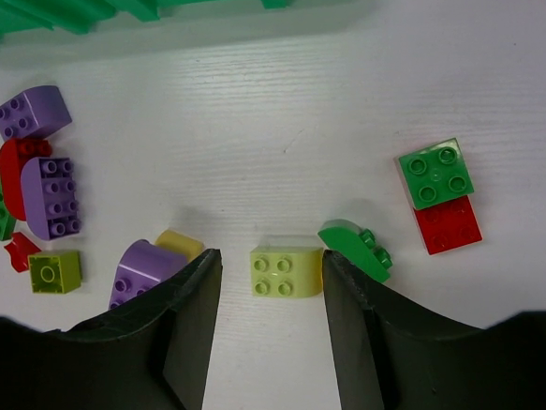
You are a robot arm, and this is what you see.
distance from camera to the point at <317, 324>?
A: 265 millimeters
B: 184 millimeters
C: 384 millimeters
A
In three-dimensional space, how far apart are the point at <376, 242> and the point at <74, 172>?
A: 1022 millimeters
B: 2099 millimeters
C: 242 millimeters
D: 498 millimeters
C
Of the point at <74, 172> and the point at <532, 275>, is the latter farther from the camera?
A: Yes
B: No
B
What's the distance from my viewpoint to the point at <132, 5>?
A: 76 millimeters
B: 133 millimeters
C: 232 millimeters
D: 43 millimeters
C
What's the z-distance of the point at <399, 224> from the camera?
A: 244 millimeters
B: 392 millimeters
A
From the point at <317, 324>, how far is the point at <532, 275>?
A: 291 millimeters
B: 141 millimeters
B
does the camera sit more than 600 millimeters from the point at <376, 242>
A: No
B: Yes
A
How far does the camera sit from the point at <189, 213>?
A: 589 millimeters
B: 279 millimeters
B
